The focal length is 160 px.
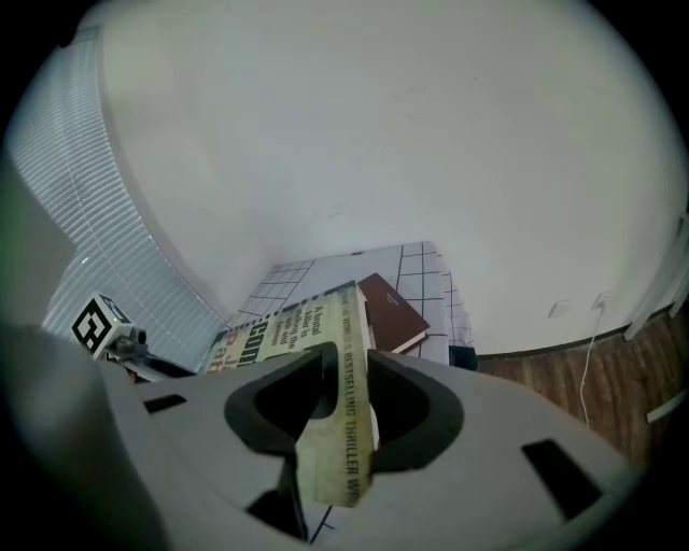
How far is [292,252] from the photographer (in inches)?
22.96

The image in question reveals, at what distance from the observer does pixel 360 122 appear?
26.0 centimetres

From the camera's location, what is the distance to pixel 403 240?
406mm

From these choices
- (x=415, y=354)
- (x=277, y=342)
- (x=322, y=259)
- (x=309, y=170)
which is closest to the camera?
(x=277, y=342)

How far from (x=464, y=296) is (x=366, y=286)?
35.1 centimetres

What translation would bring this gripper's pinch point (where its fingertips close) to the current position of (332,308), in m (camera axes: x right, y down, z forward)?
(-0.005, -0.021, 0.038)

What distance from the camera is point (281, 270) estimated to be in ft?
2.009

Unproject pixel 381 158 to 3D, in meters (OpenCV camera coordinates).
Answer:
(0.077, -0.244, 0.300)

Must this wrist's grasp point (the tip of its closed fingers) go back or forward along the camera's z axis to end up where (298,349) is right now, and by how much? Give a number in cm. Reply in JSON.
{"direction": "forward", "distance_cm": 2.3}

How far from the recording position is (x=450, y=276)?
40.5cm

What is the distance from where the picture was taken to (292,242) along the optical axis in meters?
0.550

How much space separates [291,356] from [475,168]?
42.2 cm

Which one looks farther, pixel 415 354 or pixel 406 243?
pixel 406 243

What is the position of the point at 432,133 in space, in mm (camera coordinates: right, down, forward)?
(167, -268, 233)

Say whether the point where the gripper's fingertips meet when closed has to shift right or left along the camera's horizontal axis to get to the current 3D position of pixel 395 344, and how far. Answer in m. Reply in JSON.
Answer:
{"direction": "right", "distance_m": 0.072}

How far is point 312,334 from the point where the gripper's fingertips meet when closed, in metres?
0.035

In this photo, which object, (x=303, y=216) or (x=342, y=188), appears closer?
(x=342, y=188)

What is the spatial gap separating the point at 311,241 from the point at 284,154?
26.8 centimetres

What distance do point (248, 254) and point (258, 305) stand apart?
0.723 ft

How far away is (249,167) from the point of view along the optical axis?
1.314 ft

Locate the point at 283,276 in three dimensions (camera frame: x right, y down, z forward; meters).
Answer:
(-0.221, 0.010, 0.562)

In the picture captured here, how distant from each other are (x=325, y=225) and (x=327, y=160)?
17.7 centimetres

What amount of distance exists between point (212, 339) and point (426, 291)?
2.130 feet

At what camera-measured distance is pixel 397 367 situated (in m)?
0.077

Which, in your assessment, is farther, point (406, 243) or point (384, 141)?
point (406, 243)

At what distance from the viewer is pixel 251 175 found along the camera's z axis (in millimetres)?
421

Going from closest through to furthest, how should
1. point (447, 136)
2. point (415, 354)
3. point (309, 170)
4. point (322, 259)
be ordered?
point (415, 354)
point (447, 136)
point (309, 170)
point (322, 259)
